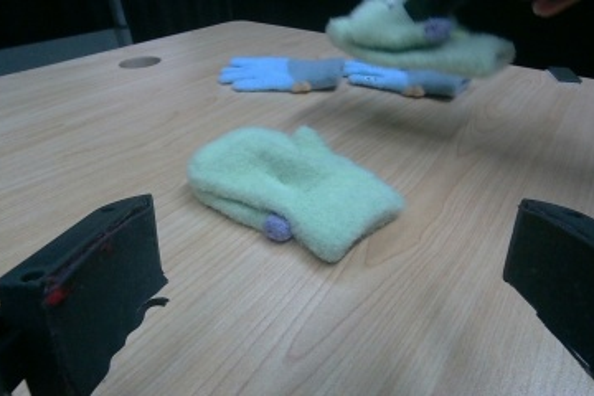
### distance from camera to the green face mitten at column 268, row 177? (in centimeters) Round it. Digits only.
20

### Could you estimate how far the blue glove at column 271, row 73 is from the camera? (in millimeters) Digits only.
369

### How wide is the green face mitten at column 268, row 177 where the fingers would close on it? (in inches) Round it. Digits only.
4

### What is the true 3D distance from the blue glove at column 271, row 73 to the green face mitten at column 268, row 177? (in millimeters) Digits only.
208

